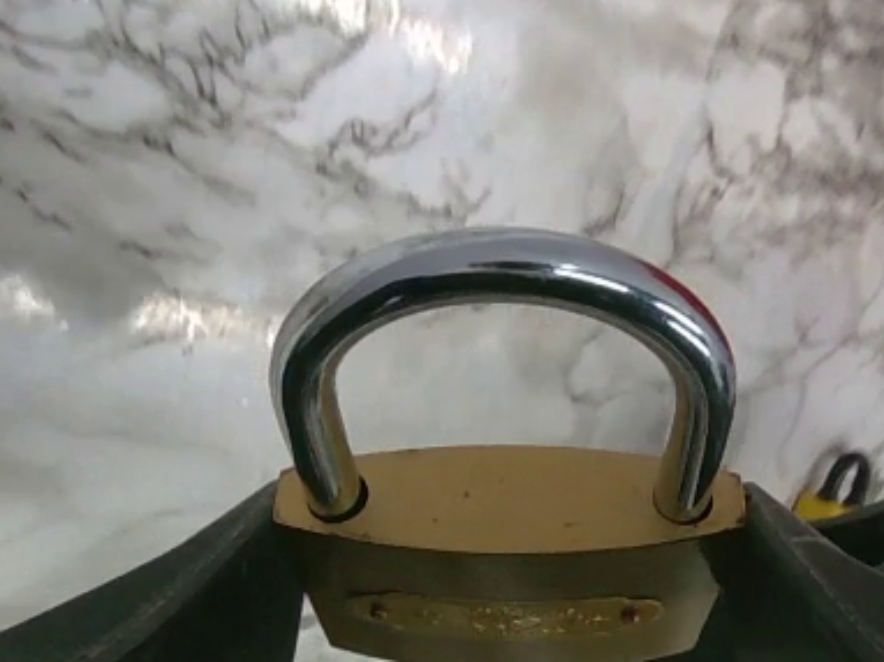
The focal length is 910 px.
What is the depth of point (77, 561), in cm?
20.7
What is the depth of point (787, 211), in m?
0.34
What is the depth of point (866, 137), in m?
0.36
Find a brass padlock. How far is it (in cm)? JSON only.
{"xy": [491, 556], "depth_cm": 12.9}
